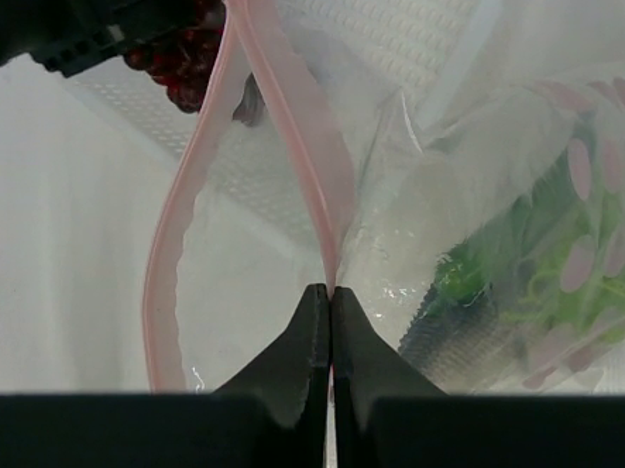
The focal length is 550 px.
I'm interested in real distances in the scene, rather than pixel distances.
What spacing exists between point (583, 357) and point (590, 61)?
0.677 feet

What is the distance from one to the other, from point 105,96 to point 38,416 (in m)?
0.492

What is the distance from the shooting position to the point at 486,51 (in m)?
0.412

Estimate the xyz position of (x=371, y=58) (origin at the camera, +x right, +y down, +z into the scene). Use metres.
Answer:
(0.049, -0.146, 0.454)

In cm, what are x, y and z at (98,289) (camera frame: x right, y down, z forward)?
(-24.0, 6.3, 63.0)

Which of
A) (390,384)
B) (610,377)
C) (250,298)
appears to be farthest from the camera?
(250,298)

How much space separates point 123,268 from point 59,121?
0.648ft

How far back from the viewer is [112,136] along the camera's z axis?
0.612m

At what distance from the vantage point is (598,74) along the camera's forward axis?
1.226ft

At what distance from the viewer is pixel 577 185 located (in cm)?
34.4

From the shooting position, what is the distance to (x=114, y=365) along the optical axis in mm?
621

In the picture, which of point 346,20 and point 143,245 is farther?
point 143,245

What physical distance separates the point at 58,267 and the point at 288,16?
40.2cm

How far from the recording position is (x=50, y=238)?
670mm

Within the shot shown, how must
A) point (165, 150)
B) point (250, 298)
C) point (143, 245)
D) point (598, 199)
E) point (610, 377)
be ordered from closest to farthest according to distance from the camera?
1. point (598, 199)
2. point (610, 377)
3. point (165, 150)
4. point (250, 298)
5. point (143, 245)

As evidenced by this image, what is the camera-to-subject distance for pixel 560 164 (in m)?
0.349

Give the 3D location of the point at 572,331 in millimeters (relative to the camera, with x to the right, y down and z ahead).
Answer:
(168, 64, 349)

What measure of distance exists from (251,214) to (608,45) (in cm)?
32.0

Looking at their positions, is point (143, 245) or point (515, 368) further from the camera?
point (143, 245)

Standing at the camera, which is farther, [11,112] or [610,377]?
[11,112]

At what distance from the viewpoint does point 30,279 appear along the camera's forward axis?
2.263ft

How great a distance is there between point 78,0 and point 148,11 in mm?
51

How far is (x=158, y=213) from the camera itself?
1.893ft
